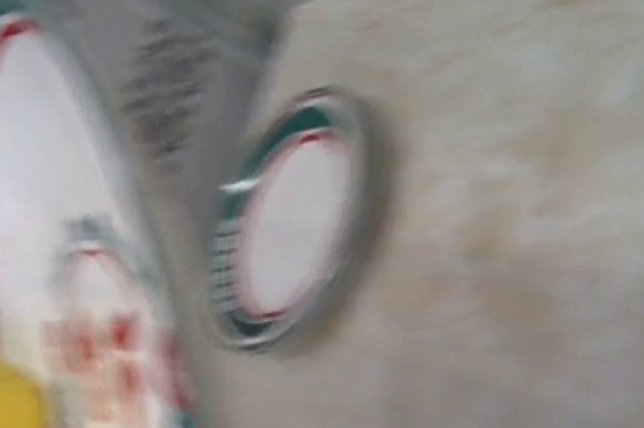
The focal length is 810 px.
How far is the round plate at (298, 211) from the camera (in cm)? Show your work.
True span ≈ 19.0 cm
Opposite edges: (267, 348), (325, 88)
Span in the image = sqrt((325 - 267)^2 + (348 - 88)^2) = 266 px
Depth = focal length * true span / span in the image = 810 * 19.0 / 266 = 57.9 cm
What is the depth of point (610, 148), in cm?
38.7
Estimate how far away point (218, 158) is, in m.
0.80
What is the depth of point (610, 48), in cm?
40.6
